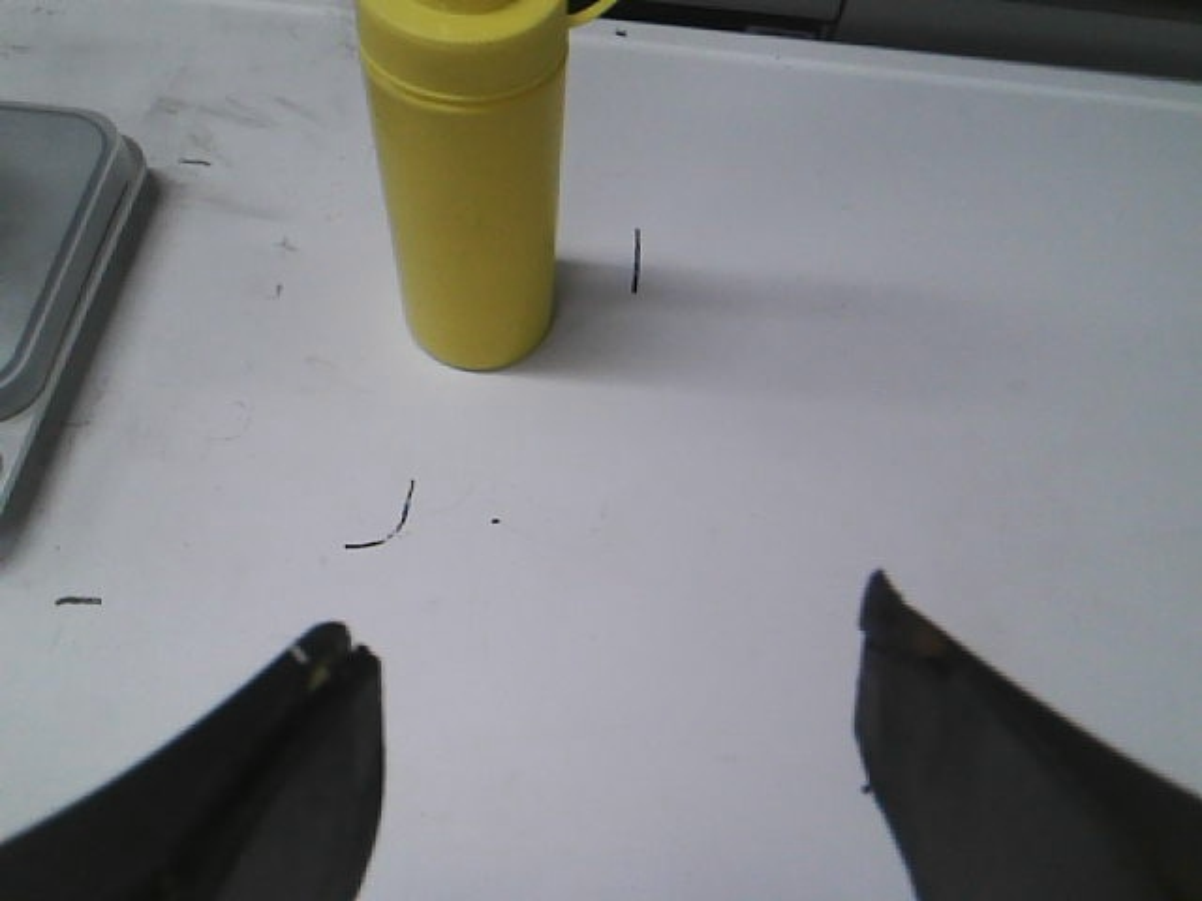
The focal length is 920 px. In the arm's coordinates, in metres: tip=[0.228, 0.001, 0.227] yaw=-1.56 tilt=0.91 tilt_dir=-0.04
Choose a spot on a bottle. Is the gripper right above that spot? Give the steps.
Bottle: at (461, 74)
Spot straight below the gripper: (579, 877)
Offset right in the image ≈ -0.035 m
Offset up in the image ≈ 0.185 m
Image right, in the arm's axes = (cos(yaw), sin(yaw)) = (cos(-1.56), sin(-1.56)) = (0.011, -1.000)
Image up, in the arm's axes = (-sin(yaw), cos(yaw)) = (1.000, 0.011)
Move = offset right × image right + offset up × image up = -0.035 × (0.011, -1.000) + 0.185 × (1.000, 0.011) = (0.185, 0.037) m
Goal = tip + move = (0.228, 0.001) + (0.185, 0.037) = (0.413, 0.038) m
Distance to move = √(0.185² + 0.037²) = 0.189 m
Lined up (within 0.02 m)? 0.189 ≥ 0.02, so no
